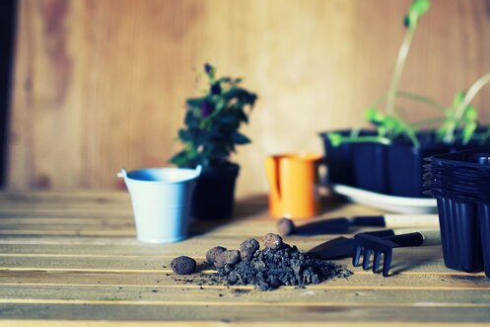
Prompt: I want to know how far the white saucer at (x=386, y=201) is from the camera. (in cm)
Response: The camera is 78.9 cm from the white saucer at (x=386, y=201).

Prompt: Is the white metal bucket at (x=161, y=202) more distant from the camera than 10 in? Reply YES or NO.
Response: YES

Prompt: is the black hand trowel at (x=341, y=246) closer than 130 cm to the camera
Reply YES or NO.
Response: YES

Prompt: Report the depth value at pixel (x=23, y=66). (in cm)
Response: It's 96.0 cm away.

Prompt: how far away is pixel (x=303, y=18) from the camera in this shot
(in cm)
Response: Approximately 96.7 cm.

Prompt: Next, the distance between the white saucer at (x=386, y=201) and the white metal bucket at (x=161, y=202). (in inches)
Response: approx 8.0 in

